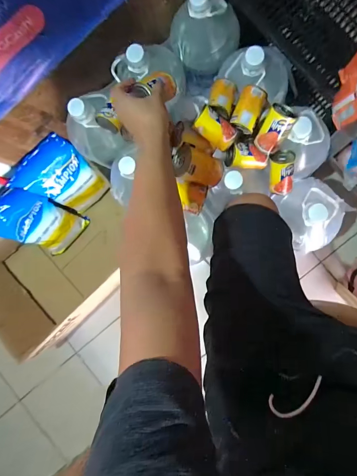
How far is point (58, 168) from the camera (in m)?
0.876
